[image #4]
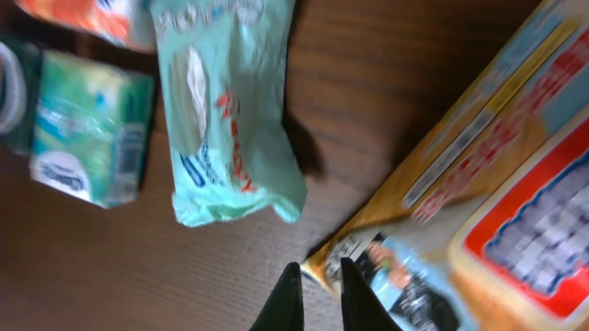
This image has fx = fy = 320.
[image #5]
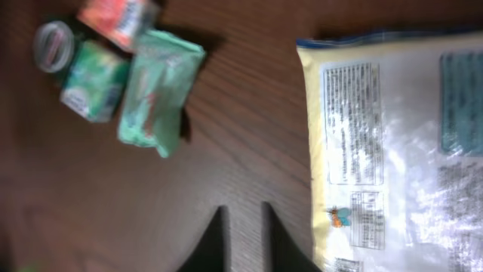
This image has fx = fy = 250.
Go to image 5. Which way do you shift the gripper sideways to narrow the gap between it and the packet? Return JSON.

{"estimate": "left"}

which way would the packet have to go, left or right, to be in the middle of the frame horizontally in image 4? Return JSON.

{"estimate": "right"}

